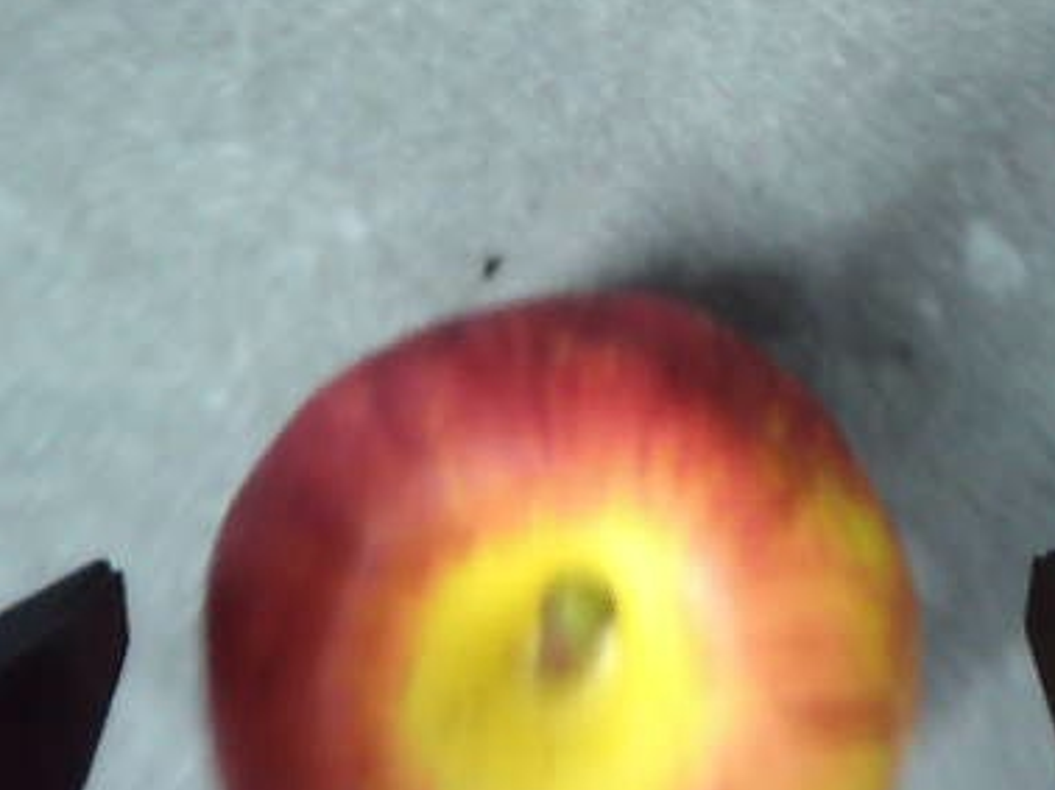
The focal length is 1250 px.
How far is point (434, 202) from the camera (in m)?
0.18
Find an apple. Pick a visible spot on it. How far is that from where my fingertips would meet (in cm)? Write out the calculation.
Where the fingertips would meet: pixel (587, 597), depth ≈ 12.3 cm
Apple: pixel (565, 604), depth ≈ 11.2 cm
Ahead = object depth - fingertip depth = 11.2 - 12.3 = -1.1 cm
Right of the fingertips ≈ -0.2 cm
Down from the fingertips ≈ -0.2 cm
Straight-line distance = sqrt(ahead^2 + right^2 + down^2) = sqrt((-1.1)^2 + (-0.2)^2 + (-0.2)^2) = 1.1 cm
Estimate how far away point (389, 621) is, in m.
0.11
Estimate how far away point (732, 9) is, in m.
0.18
